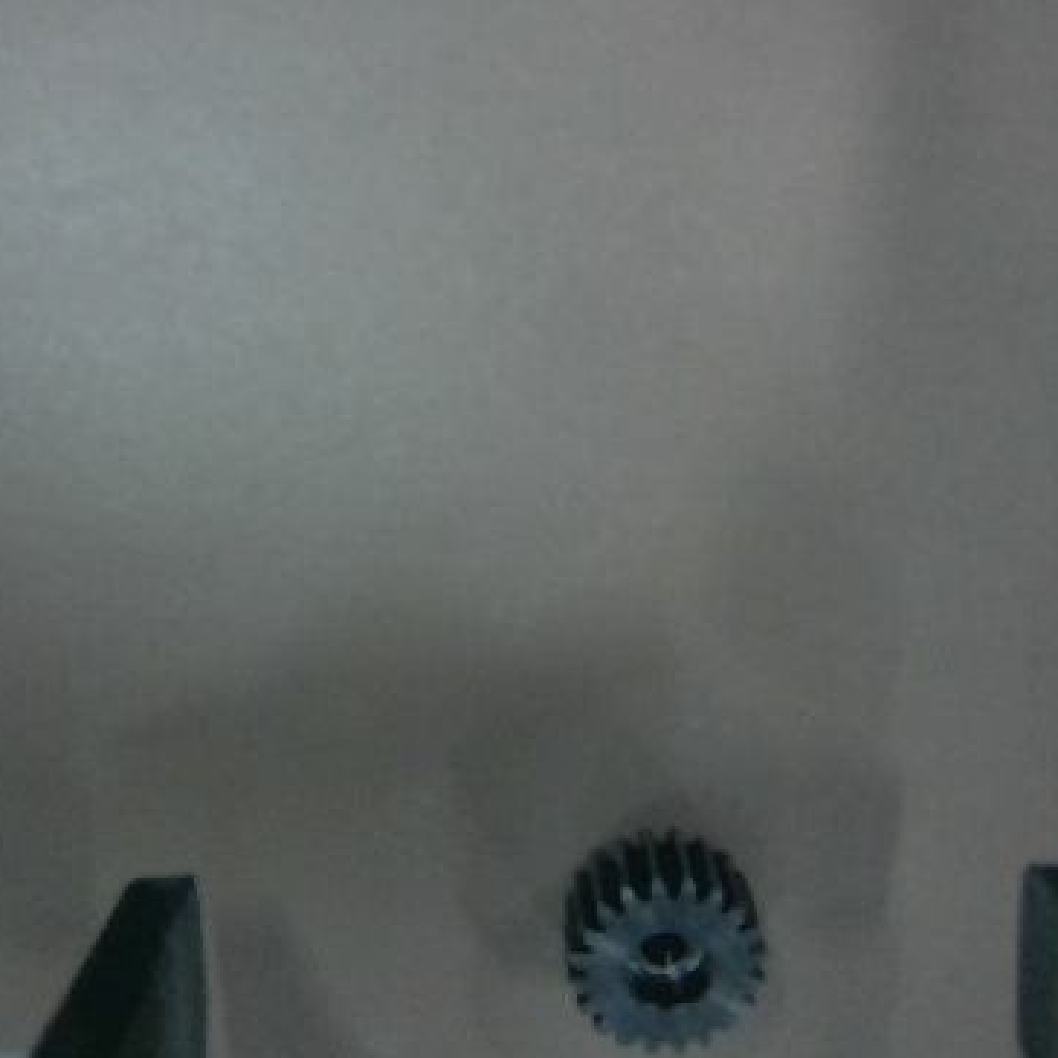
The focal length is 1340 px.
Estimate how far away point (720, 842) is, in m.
0.156
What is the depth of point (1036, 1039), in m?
0.142
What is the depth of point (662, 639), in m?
0.151
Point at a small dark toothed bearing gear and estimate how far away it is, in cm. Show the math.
Location: (668, 952)
Endpoints: (665, 836), (665, 1044)
Apparent size = 1044 - 836 = 208 px
True size ~ 2.3 cm
Depth = focal length * true size / apparent size = 1340 * 2.3 / 208 = 14.8 cm
